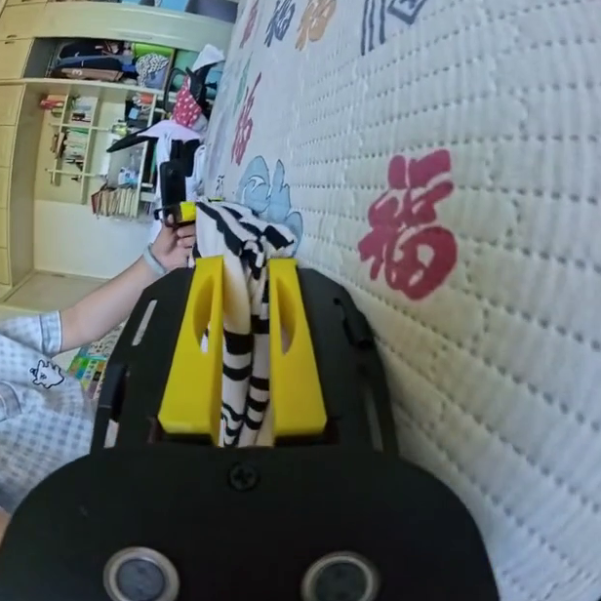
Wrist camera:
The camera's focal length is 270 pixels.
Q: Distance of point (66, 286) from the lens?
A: 2.22 meters.
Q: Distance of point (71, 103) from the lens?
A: 1.61 meters.
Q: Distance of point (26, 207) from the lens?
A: 1.80 meters.
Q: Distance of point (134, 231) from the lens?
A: 2.54 meters.
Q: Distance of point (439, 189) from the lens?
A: 0.07 meters.
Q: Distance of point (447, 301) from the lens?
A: 0.07 meters.
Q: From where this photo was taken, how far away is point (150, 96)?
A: 1.71 meters.
